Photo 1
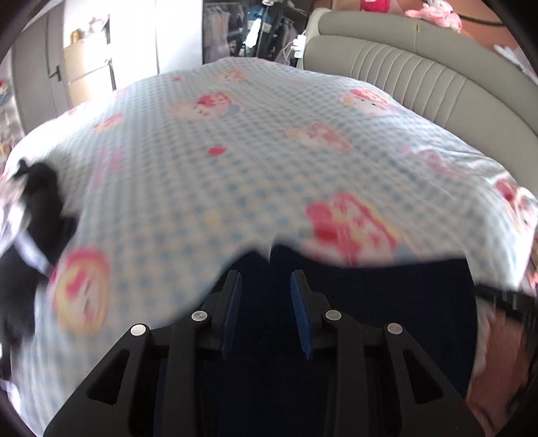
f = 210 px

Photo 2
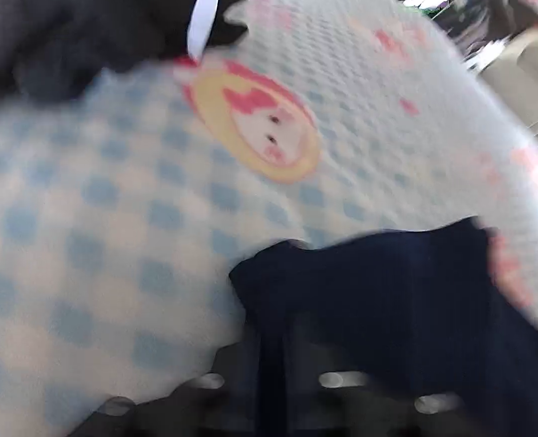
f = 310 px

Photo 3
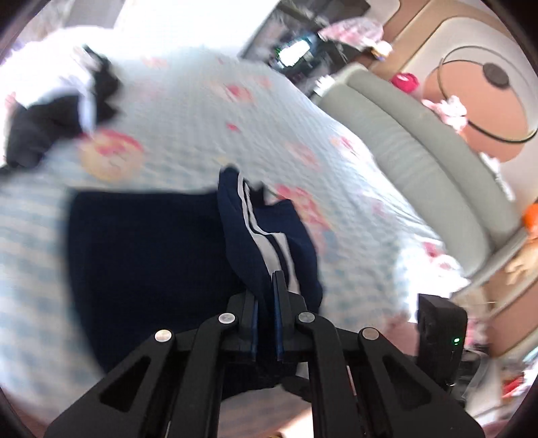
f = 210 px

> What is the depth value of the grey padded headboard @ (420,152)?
Estimated at 0.779 m.
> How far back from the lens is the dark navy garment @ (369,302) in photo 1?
Roughly 0.173 m.
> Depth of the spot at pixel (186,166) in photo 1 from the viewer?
Approximately 0.313 m.
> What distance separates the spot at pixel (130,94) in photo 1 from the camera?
Roughly 0.588 m.
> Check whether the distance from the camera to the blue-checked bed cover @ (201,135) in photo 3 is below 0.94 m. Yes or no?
Yes.
